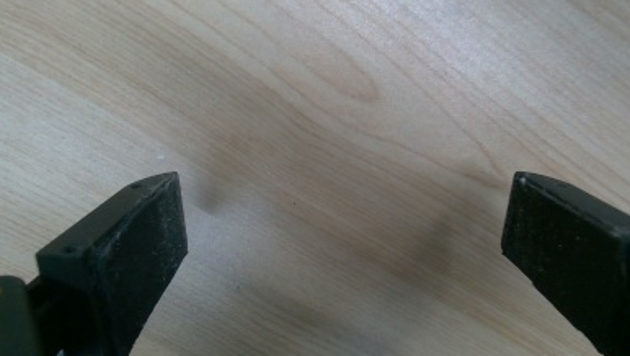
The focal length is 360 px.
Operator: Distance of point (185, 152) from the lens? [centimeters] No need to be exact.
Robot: 10
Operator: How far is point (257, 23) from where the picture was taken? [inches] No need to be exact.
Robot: 4
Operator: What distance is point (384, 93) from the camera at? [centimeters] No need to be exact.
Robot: 10
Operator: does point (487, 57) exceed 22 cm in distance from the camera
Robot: No
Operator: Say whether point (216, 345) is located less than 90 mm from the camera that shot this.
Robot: No
